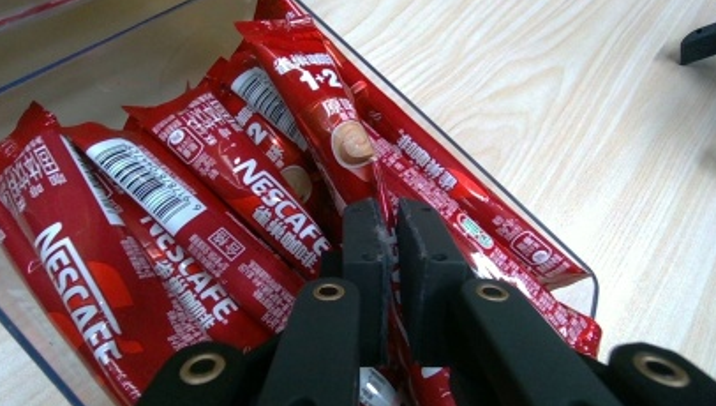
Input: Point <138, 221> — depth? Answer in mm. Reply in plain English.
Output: In camera coordinates, point <138, 221> has a depth of 108 mm.
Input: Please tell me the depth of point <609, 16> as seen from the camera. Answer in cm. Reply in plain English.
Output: Looking through the camera, point <609, 16> is about 30.4 cm away.
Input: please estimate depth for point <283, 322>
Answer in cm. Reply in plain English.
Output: The distance from the camera to point <283, 322> is 10.1 cm.
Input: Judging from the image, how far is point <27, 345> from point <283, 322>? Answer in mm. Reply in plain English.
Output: The estimated distance from point <283, 322> to point <27, 345> is 116 mm.
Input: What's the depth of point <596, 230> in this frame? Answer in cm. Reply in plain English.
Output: Along the camera's viewing axis, point <596, 230> is 20.8 cm out.
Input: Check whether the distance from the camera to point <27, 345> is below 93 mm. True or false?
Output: false
